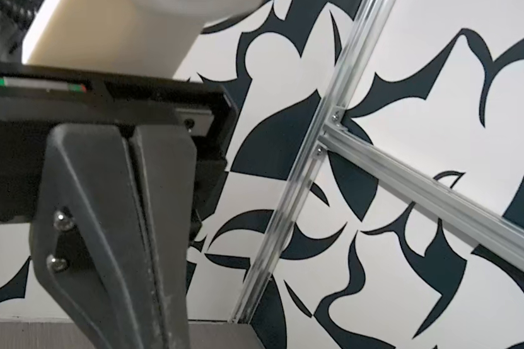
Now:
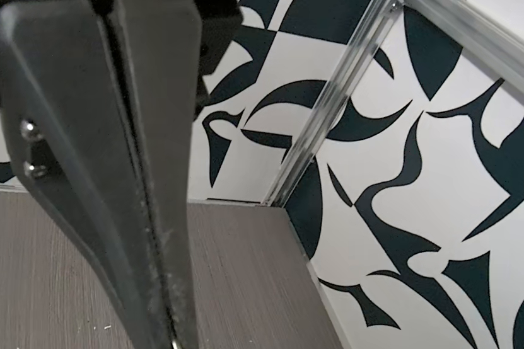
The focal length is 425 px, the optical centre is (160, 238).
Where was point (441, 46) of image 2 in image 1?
[361, 179]
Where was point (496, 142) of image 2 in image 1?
[420, 252]
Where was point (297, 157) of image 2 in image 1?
[256, 276]
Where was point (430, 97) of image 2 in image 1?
[361, 219]
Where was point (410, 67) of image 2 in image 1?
[340, 196]
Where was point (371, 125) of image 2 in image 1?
[317, 244]
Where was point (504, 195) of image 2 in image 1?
[436, 295]
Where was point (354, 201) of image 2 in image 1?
[313, 312]
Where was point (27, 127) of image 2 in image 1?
moved
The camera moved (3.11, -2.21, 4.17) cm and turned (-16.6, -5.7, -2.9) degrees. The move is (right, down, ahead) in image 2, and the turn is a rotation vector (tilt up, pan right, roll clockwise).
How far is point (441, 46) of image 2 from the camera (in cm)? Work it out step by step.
Same point in image 1: (361, 179)
Lens distortion: small, but non-square pixels can throw off triangulation
Estimated depth ≈ 56.6 cm
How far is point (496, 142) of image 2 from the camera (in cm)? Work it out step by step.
Same point in image 1: (420, 252)
Lens distortion: small, but non-square pixels can throw off triangulation
Estimated depth ≈ 49.6 cm
